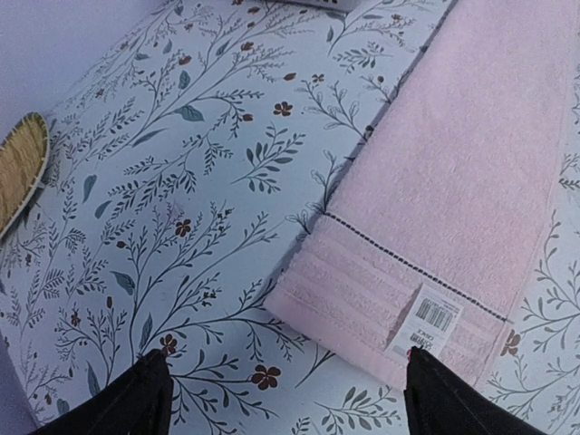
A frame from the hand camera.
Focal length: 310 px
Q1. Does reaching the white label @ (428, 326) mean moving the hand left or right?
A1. right

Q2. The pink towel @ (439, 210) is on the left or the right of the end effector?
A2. right

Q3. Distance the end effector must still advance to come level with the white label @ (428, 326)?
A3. 63 millimetres

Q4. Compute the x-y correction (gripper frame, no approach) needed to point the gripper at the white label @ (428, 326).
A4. right: 89 millimetres, down: 52 millimetres

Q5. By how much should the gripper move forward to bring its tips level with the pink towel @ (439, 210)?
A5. 109 millimetres

